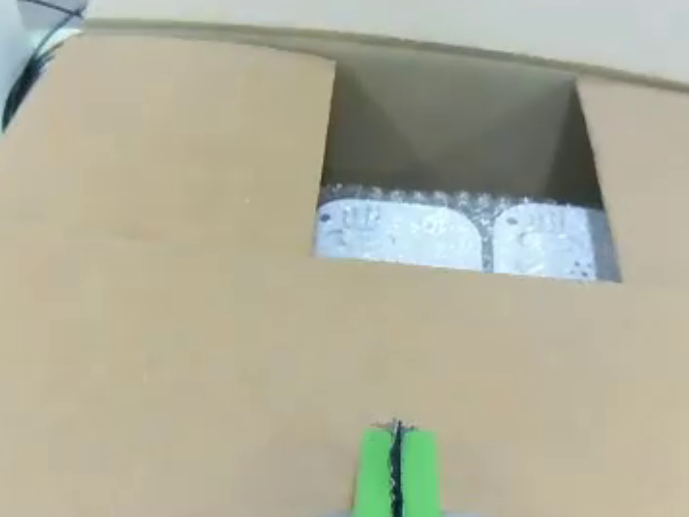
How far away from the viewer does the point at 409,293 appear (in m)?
0.188

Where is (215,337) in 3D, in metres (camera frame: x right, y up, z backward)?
(-0.032, -0.020, -0.174)

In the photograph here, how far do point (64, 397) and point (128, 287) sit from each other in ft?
0.120

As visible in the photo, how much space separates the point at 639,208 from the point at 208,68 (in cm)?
17.6

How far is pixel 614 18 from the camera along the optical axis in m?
0.304

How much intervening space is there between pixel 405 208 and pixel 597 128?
0.085 m

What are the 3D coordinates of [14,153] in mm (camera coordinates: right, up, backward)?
(-113, 36, -221)

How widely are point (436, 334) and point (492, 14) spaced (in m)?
0.183

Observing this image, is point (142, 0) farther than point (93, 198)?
Yes

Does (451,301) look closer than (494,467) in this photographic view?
No

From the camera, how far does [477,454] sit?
0.512 ft

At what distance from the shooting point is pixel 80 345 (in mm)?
170

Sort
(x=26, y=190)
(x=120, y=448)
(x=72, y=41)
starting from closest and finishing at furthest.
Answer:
(x=120, y=448) < (x=26, y=190) < (x=72, y=41)

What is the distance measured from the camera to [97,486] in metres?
0.145

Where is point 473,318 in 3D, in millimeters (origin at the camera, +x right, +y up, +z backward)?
(34, -16, -183)

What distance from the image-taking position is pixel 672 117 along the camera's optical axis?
0.918ft

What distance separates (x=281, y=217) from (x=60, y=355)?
0.078m

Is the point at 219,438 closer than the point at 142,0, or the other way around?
the point at 219,438

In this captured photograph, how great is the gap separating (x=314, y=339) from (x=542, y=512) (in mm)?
70

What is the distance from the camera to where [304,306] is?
0.183 meters

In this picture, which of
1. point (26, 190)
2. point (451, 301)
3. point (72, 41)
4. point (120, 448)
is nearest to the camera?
point (120, 448)

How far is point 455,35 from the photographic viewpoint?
0.294m

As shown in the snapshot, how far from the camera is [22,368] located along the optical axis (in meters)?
0.163
